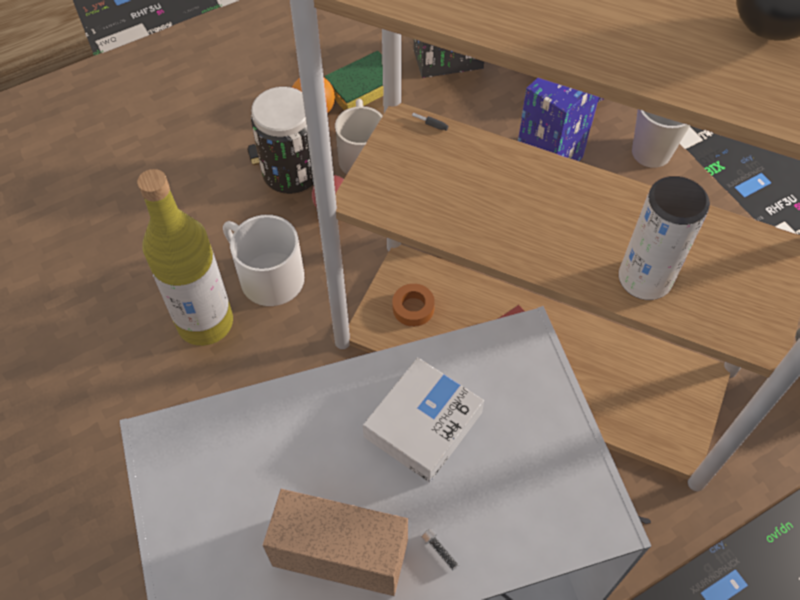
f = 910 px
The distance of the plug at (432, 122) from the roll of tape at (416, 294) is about 28.5 cm.
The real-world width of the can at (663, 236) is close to 5.1 cm.
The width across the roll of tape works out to 5.4 cm.
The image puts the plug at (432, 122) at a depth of 99.7 cm.
